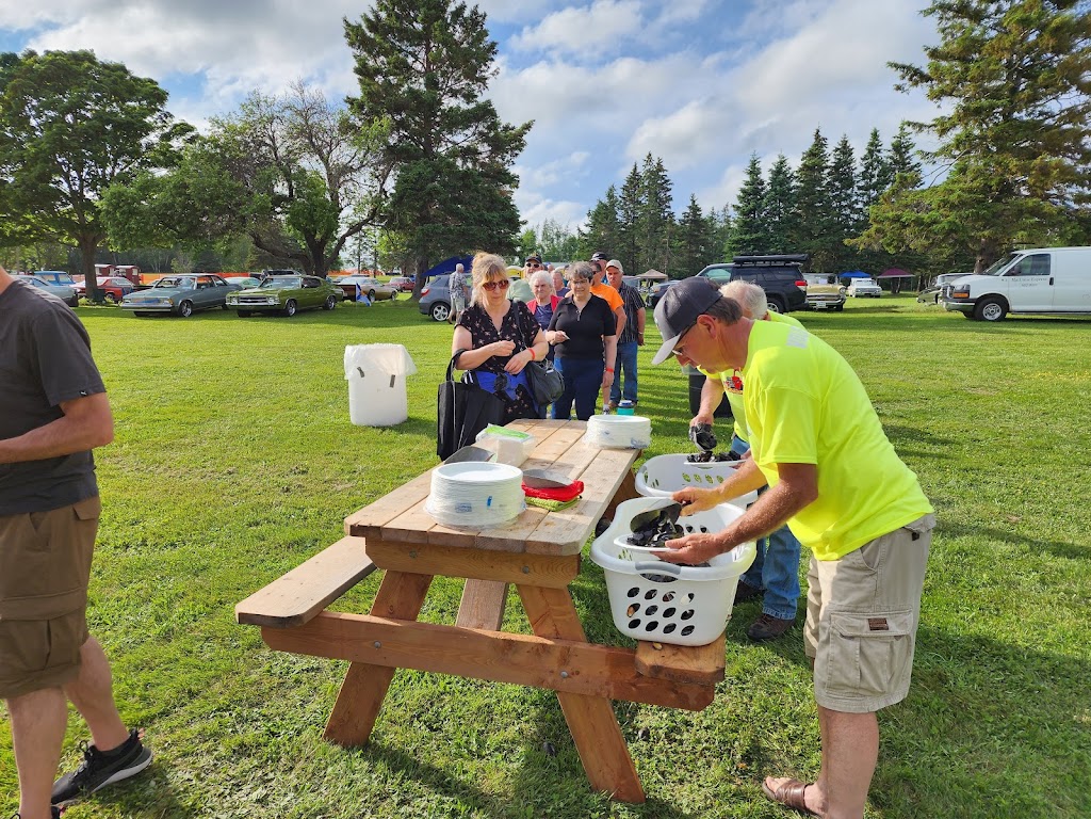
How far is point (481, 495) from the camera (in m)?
2.150
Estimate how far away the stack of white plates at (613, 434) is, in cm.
350.2
